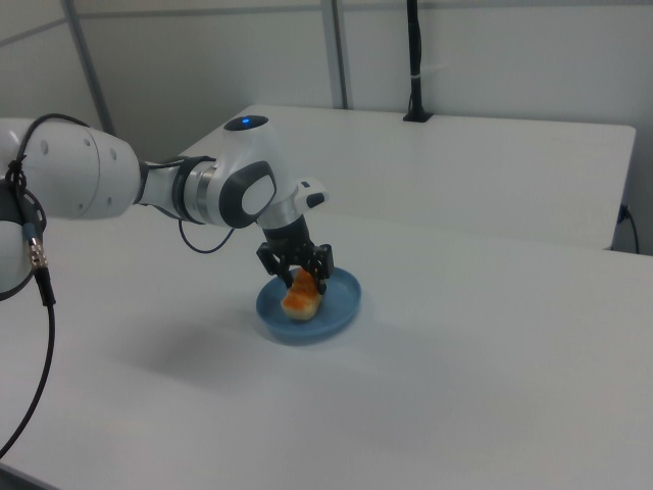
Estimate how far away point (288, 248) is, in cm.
104.4
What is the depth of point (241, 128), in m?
0.92
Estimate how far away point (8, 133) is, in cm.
62.7
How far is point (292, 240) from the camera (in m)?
1.04
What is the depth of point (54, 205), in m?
0.67
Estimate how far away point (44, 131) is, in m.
0.65
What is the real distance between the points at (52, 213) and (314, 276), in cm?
51.1
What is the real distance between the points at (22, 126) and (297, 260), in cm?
53.1
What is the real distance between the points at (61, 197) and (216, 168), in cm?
27.2
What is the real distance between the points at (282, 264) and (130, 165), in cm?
42.7
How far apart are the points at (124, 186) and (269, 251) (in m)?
0.42
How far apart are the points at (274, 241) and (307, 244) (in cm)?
5.9
